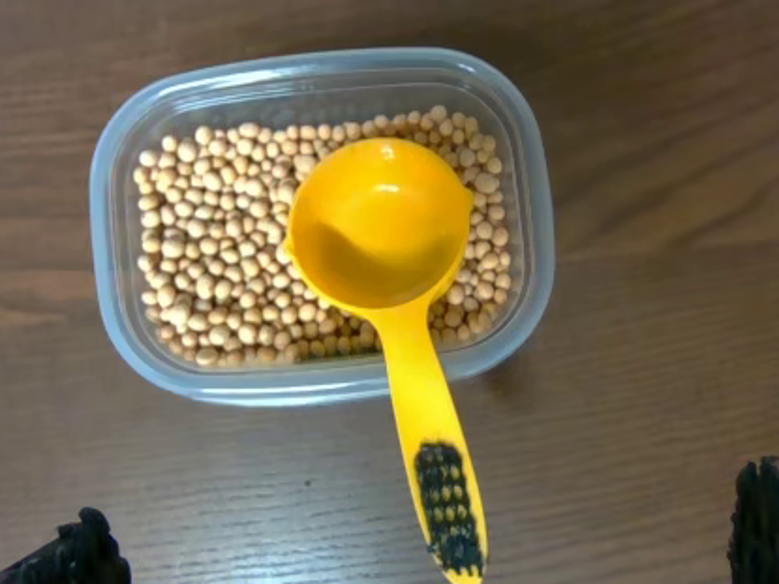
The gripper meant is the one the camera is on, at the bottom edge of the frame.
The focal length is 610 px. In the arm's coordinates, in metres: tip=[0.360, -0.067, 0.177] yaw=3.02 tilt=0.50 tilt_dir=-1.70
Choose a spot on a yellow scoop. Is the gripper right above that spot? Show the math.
Yellow scoop: pixel (383, 199)
Spot straight below the gripper: (405, 462)
Offset right in the picture ≈ -0.008 m
Offset up in the picture ≈ 0.094 m
Picture right, in the arm's axes = (cos(yaw), sin(yaw)) = (cos(3.02), sin(3.02)) = (-0.993, 0.121)
Picture up, in the arm's axes = (-sin(yaw), cos(yaw)) = (-0.121, -0.993)
Move = offset right × picture right + offset up × picture up = -0.008 × (-0.993, 0.121) + 0.094 × (-0.121, -0.993) = (-0.003, -0.094) m
New position = tip + move = (0.360, -0.067) + (-0.003, -0.094) = (0.357, -0.161) m
Length of the move = √((-0.003)² + (-0.094)²) = 0.094 m
Lined up (within 0.02 m)? 0.094 ≥ 0.02, so no
